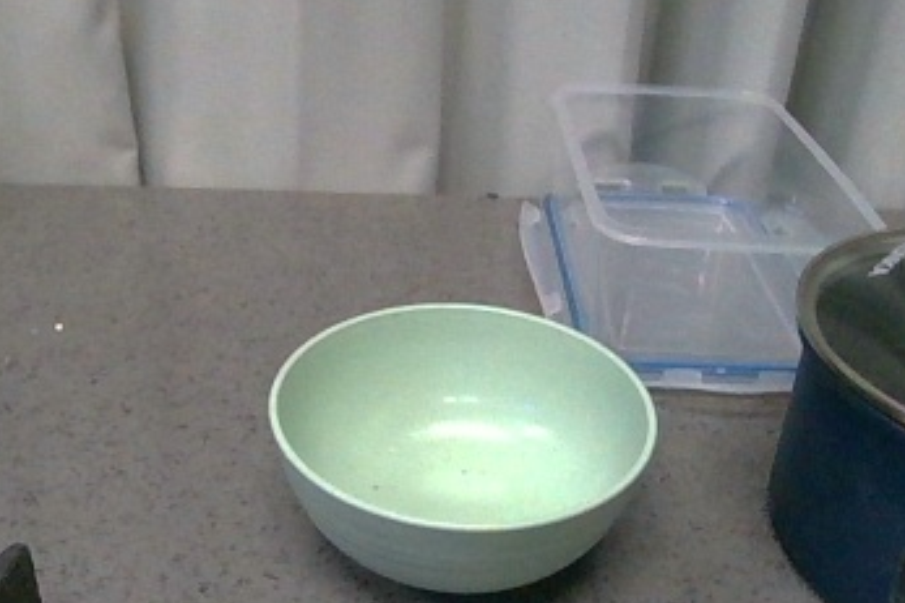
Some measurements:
- The pale mint-green round plastic bowl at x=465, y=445, left or right of the fingertips, and how much? Report lengths in cm.
- Right 3.5 centimetres.
- Would a 40 centimetres advance of the TCP along its approach vector fall short of the pale mint-green round plastic bowl? Yes or no?
- No.
